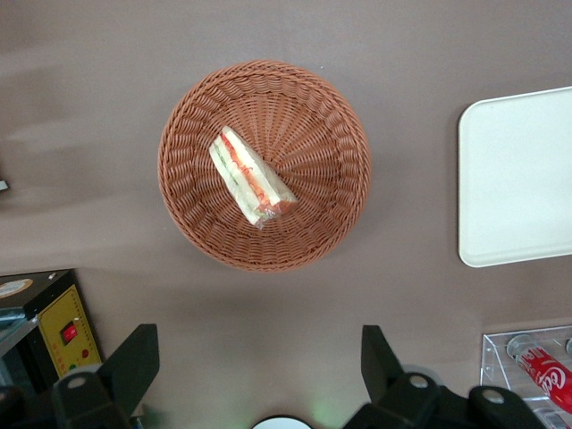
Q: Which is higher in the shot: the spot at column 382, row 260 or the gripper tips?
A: the spot at column 382, row 260
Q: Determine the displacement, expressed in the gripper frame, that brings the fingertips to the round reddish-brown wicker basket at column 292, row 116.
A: right by 20 mm / up by 141 mm / forward by 354 mm
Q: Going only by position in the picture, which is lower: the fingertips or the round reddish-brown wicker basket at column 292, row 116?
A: the fingertips
